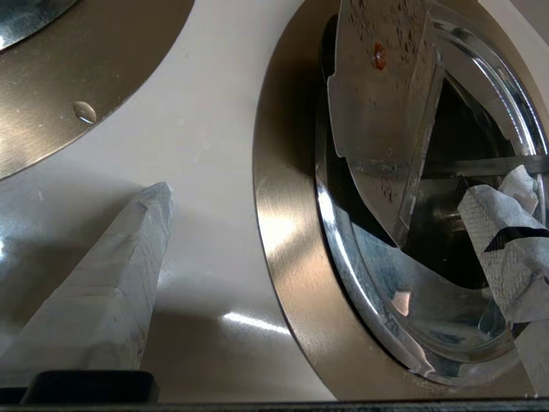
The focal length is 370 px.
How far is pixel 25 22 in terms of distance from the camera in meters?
0.124

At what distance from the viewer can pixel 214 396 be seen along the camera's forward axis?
0.145m

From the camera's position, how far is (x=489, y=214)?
0.327 feet

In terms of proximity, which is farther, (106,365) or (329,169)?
(329,169)

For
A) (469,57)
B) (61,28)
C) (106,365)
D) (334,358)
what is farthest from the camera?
(469,57)

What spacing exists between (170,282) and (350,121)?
0.334 feet

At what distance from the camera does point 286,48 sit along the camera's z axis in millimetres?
179

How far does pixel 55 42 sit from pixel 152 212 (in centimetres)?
7.6

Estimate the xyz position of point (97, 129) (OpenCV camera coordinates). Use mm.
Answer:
(-63, -27, 135)

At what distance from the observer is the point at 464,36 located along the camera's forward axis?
24.2 centimetres

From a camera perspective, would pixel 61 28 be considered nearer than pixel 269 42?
Yes

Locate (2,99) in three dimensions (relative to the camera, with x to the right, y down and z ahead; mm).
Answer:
(-88, -34, 122)

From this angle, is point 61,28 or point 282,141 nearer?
point 61,28

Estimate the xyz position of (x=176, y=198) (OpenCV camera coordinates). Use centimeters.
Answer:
(-3.8, -0.3, 14.5)

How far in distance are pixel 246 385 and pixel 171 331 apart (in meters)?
0.039

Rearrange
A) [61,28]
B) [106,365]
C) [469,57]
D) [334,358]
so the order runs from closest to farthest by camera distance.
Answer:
1. [106,365]
2. [61,28]
3. [334,358]
4. [469,57]

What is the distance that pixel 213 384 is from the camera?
146 millimetres

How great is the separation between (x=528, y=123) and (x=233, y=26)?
0.241 meters

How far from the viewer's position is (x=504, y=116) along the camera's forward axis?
26.4cm

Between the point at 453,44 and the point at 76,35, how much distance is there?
22.1 cm

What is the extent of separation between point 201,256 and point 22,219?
61 millimetres

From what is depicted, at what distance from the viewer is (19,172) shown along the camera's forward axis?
0.123 m

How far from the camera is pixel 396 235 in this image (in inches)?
7.53
